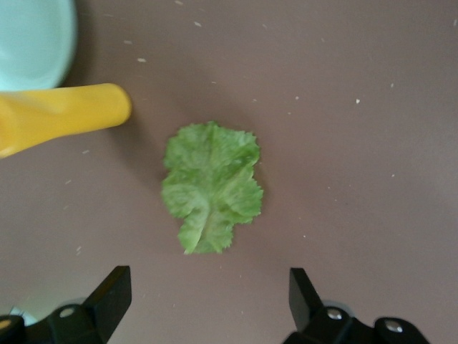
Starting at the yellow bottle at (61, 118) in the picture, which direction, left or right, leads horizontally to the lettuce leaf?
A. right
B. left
A.
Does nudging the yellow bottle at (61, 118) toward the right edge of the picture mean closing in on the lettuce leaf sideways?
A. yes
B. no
A.
